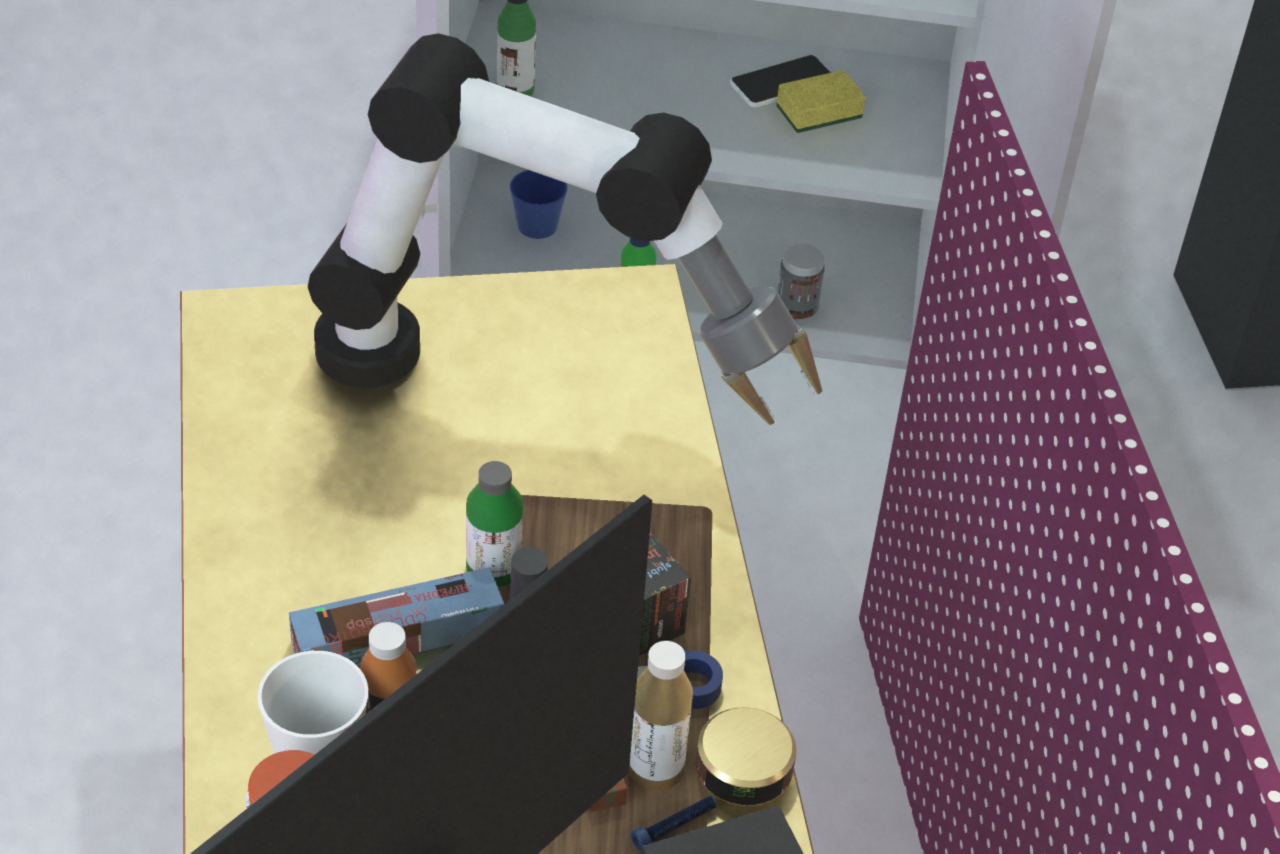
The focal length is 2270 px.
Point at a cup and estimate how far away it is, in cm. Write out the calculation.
Pixel: (311, 700)
Endpoints: (263, 717), (366, 684)
Apparent span = √((366 − 263)² + (717 − 684)²) = 108 px
Actual span ≈ 9.1 cm
Distance from the camera = focal length × actual span ÷ apparent span = 2270 × 9.1 ÷ 108 = 191.3 cm
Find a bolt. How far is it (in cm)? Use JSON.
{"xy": [671, 822], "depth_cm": 191.4}
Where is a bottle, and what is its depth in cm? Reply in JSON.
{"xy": [661, 719], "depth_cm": 188.1}
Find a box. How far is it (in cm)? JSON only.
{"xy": [408, 606], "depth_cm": 202.8}
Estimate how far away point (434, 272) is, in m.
2.90
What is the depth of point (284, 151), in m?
3.54
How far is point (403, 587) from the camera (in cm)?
204.4
